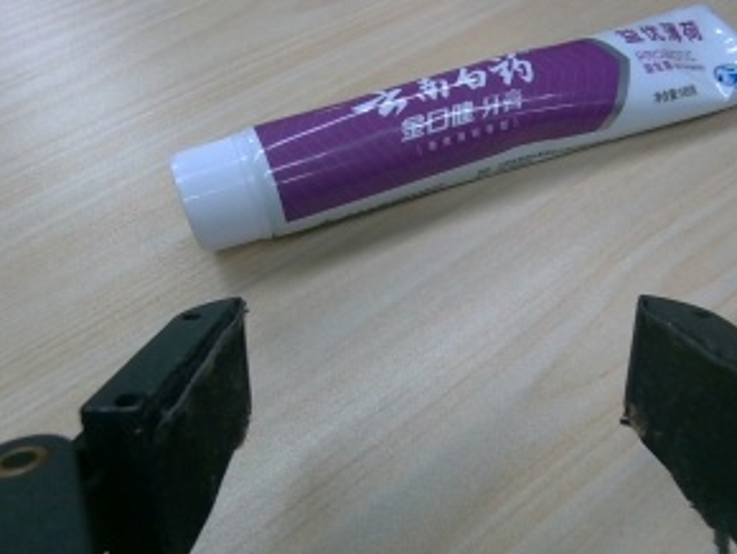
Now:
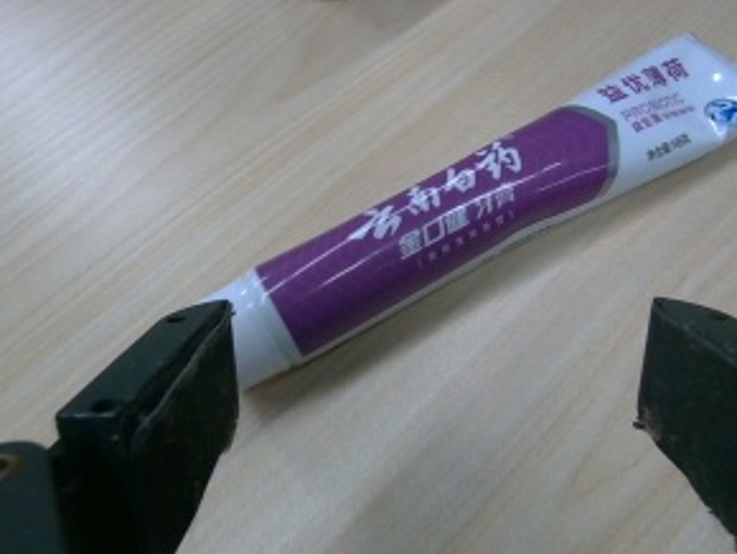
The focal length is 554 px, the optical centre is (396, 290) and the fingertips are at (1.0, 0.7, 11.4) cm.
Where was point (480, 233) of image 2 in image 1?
[483, 134]
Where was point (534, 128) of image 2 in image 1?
[551, 49]
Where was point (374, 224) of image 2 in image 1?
[381, 102]
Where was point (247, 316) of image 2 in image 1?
[239, 170]
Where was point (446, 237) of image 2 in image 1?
[449, 129]
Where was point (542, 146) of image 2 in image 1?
[556, 65]
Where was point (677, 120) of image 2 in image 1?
[686, 73]
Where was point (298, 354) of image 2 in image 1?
[283, 220]
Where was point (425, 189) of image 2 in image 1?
[436, 81]
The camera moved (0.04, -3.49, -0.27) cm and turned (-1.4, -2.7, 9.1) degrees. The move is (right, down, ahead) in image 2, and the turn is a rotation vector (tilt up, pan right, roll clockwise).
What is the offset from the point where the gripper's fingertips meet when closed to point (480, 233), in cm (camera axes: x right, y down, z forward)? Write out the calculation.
In image 1: (483, 134)
Lens distortion: small
Without the rotation = (483, 134) rotated by (1.4, 2.7, -9.1) degrees = (483, 104)
Disparity in y = 104 - 233 = -129 px
Pixels from centre = 104 - 290 = -186 px
Depth = (focal length × move down - pixels from centre × move ahead) / disparity = (554 × (-3.49) - (-186) × (-0.27)) / (-129) = (-1933.46 - 50.22) / (-129) = -1983.68 / (-129) = 15.4 cm
Right of the camera = (x - centre x) × depth / focal length = (480 - 396) × 15.4 / 554 = 2.3 cm
Down from the camera = (y - centre y) × depth / focal length = (233 - 290) × 15.4 / 554 = -1.6 cm
Offset = (right, down, depth) - fingertips = (2.3, -1.6, 15.4) - (1.0, 0.7, 11.4) = (1.3, -2.3, 4.0) cm
Between the fingers? no
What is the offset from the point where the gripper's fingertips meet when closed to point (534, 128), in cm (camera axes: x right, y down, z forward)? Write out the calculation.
In image 1: (551, 49)
Lens distortion: small
Without the rotation = (551, 49) rotated by (1.4, 2.7, -9.1) degrees = (539, 5)
Disparity in y = 5 - 128 = -123 px
Pixels from centre = 5 - 290 = -285 px
Depth = (focal length × move down - pixels from centre × move ahead) / disparity = (554 × (-3.49) - (-285) × (-0.27)) / (-123) = (-1933.46 - 76.95) / (-123) = -2010.41 / (-123) = 16.3 cm
Right of the camera = (x - centre x) × depth / focal length = (534 - 396) × 16.3 / 554 = 4.1 cm
Down from the camera = (y - centre y) × depth / focal length = (128 - 290) × 16.3 / 554 = -4.8 cm
Offset = (right, down, depth) - fingertips = (4.1, -4.8, 16.3) - (1.0, 0.7, 11.4) = (3.1, -5.5, 4.9) cm
Between the fingers? no
